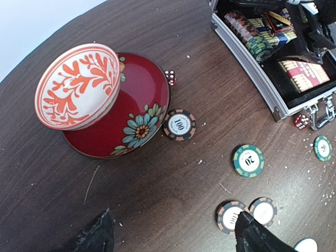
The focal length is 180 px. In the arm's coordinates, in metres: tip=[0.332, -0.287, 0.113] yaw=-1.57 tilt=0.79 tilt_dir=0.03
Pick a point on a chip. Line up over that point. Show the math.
Chip: at (179, 125)
Where the gripper would land: (176, 209)
Gap right in the image ≈ 0.004 m
Gap up in the image ≈ 0.100 m
Image right, in the arm's axes = (cos(yaw), sin(yaw)) = (cos(-1.57), sin(-1.57)) = (0.001, -1.000)
Image up, in the arm's axes = (-sin(yaw), cos(yaw)) = (1.000, 0.001)
Move = gap right × image right + gap up × image up = 0.004 × (0.001, -1.000) + 0.100 × (1.000, 0.001) = (0.100, -0.004) m
New position = tip + move = (0.332, -0.287) + (0.100, -0.004) = (0.432, -0.291) m
Length of the move = √(0.100² + (-0.004)²) = 0.100 m
Lined up before the move (within 0.02 m)? 0.100 ≥ 0.02, so no
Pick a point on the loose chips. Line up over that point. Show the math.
Loose chips: at (248, 160)
Where the gripper would land: (176, 209)
Gap right in the image ≈ 0.085 m
Gap up in the image ≈ 0.054 m
Image right, in the arm's axes = (cos(yaw), sin(yaw)) = (cos(-1.57), sin(-1.57)) = (0.001, -1.000)
Image up, in the arm's axes = (-sin(yaw), cos(yaw)) = (1.000, 0.001)
Move = gap right × image right + gap up × image up = 0.085 × (0.001, -1.000) + 0.054 × (1.000, 0.001) = (0.054, -0.085) m
New position = tip + move = (0.332, -0.287) + (0.054, -0.085) = (0.386, -0.372) m
Length of the move = √(0.054² + (-0.085)²) = 0.101 m
Lined up before the move (within 0.02 m)? 0.101 ≥ 0.02, so no
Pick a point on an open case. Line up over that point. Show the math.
Open case: at (246, 67)
Where the gripper would land: (176, 209)
Gap right in the image ≈ 0.105 m
Gap up in the image ≈ 0.190 m
Image right, in the arm's axes = (cos(yaw), sin(yaw)) = (cos(-1.57), sin(-1.57)) = (0.001, -1.000)
Image up, in the arm's axes = (-sin(yaw), cos(yaw)) = (1.000, 0.001)
Move = gap right × image right + gap up × image up = 0.105 × (0.001, -1.000) + 0.190 × (1.000, 0.001) = (0.190, -0.105) m
New position = tip + move = (0.332, -0.287) + (0.190, -0.105) = (0.522, -0.392) m
Length of the move = √(0.190² + (-0.105)²) = 0.217 m
Lined up before the move (within 0.02 m)? 0.217 ≥ 0.02, so no
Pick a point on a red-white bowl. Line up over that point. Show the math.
Red-white bowl: at (77, 86)
Where the gripper would land: (176, 209)
Gap right in the image ≈ -0.137 m
Gap up in the image ≈ 0.151 m
Image right, in the arm's axes = (cos(yaw), sin(yaw)) = (cos(-1.57), sin(-1.57)) = (0.001, -1.000)
Image up, in the arm's axes = (-sin(yaw), cos(yaw)) = (1.000, 0.001)
Move = gap right × image right + gap up × image up = -0.137 × (0.001, -1.000) + 0.151 × (1.000, 0.001) = (0.151, 0.137) m
New position = tip + move = (0.332, -0.287) + (0.151, 0.137) = (0.483, -0.150) m
Length of the move = √(0.151² + 0.137²) = 0.204 m
Lined up before the move (within 0.02 m)? 0.204 ≥ 0.02, so no
